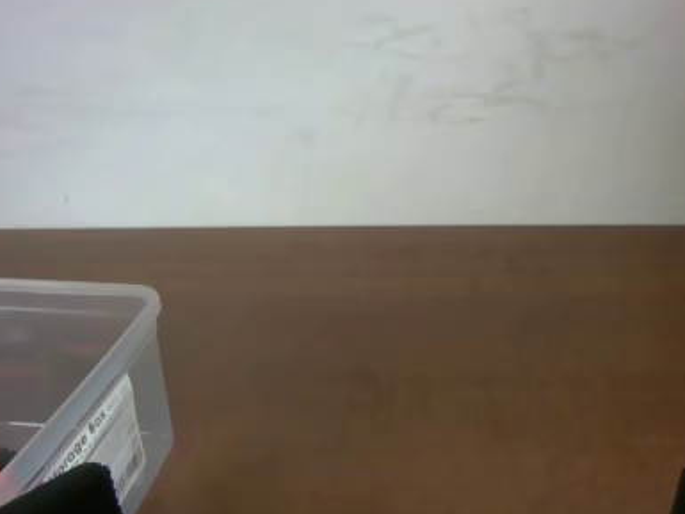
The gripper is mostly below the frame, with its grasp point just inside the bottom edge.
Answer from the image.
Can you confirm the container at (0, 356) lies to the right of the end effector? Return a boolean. false
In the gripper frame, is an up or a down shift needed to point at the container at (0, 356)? down
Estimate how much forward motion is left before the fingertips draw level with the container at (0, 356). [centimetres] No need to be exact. 21
